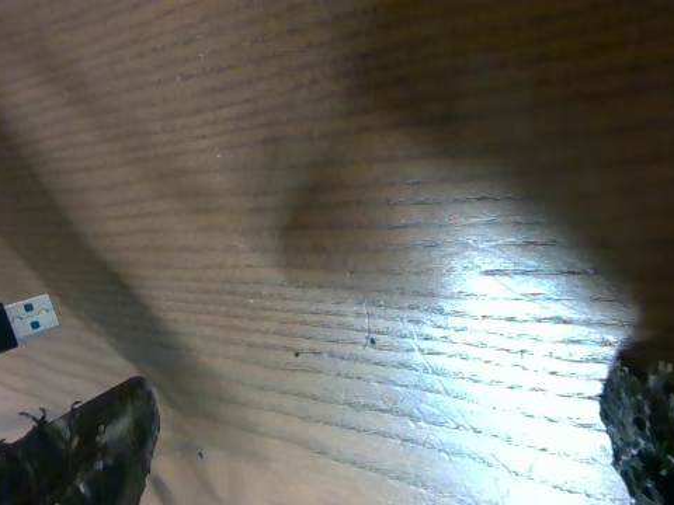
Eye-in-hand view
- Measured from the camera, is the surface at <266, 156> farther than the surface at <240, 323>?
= Nope.
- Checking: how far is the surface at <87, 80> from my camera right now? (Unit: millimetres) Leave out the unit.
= 132
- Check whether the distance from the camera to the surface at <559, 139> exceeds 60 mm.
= Yep.
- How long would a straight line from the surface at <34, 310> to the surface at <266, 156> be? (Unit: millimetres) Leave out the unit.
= 104
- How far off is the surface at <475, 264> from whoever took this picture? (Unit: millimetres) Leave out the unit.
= 96
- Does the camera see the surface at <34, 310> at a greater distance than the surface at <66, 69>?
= Yep.
